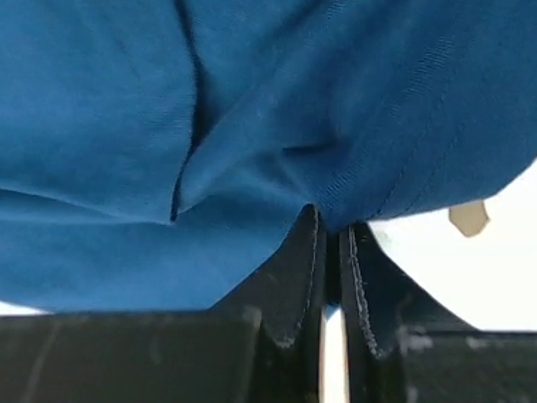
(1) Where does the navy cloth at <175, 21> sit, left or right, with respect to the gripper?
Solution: Left
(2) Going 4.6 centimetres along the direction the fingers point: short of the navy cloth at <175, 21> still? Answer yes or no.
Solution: No
